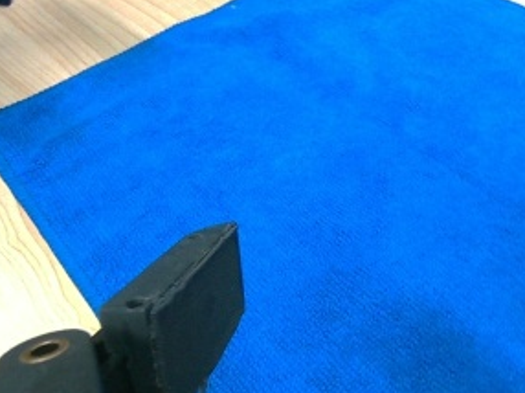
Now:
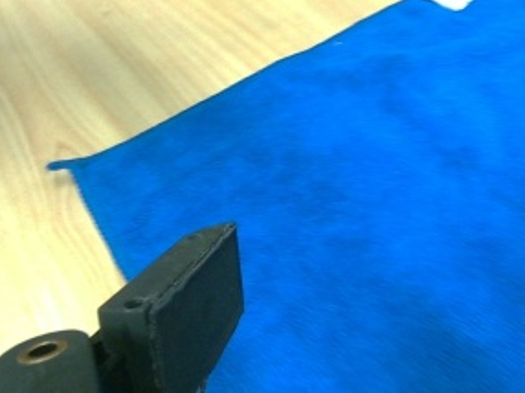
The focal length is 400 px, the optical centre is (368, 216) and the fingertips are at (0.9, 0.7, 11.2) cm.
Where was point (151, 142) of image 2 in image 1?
[51, 98]
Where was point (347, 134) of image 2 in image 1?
[237, 81]
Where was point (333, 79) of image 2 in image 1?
[226, 37]
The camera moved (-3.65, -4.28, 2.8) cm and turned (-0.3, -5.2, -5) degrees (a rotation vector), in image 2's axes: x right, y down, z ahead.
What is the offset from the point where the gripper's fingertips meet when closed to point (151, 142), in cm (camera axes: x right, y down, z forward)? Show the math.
Same point in image 1: (51, 98)
Lens distortion: small
With the camera's turn undone = (51, 98) rotated by (0.3, 5.2, 5) degrees = (116, 79)
Shift in y = 79 - 142 = -63 px
Pixels from centre = 79 - 216 = -137 px
Depth = (focal length * move down - pixels from centre * move ahead) / shift = (400 * (-4.28) - (-137) * 2.8) / (-63) = (-1712 - (-383.6)) / (-63) = -1328.4 / (-63) = 21.1 cm
Right of the camera = (x - centre x) * depth / focal length = (151 - 368) * 21.1 / 400 = -11.4 cm
Down from the camera = (y - centre y) * depth / focal length = (142 - 216) * 21.1 / 400 = -3.9 cm
Offset = (right, down, depth) - fingertips = (-11.4, -3.9, 21.1) - (0.9, 0.7, 11.2) = (-12.3, -4.6, 9.9) cm
Is that point where the fingertips would close? no
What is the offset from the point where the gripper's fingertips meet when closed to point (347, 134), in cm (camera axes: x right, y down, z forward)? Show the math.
Same point in image 1: (237, 81)
Lens distortion: small
With the camera's turn undone = (237, 81) rotated by (0.3, 5.2, 5) degrees = (288, 73)
Shift in y = 73 - 134 = -61 px
Pixels from centre = 73 - 216 = -143 px
Depth = (focal length * move down - pixels from centre * move ahead) / shift = (400 * (-4.28) - (-143) * 2.8) / (-61) = (-1712 - (-400.4)) / (-61) = -1311.6 / (-61) = 21.5 cm
Right of the camera = (x - centre x) * depth / focal length = (347 - 368) * 21.5 / 400 = -1.1 cm
Down from the camera = (y - centre y) * depth / focal length = (134 - 216) * 21.5 / 400 = -4.4 cm
Offset = (right, down, depth) - fingertips = (-1.1, -4.4, 21.5) - (0.9, 0.7, 11.2) = (-2.0, -5.1, 10.3) cm
Is that point where the fingertips would close? no
